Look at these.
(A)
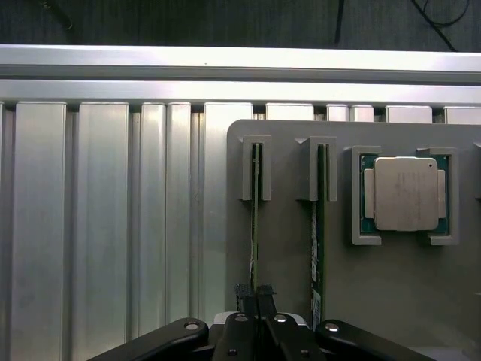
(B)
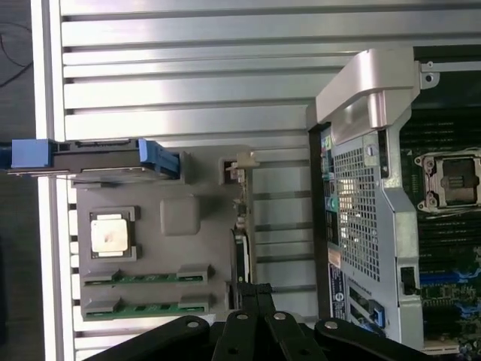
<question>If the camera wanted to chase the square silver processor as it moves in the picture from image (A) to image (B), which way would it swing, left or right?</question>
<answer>left</answer>
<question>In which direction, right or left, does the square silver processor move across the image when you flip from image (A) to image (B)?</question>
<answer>left</answer>
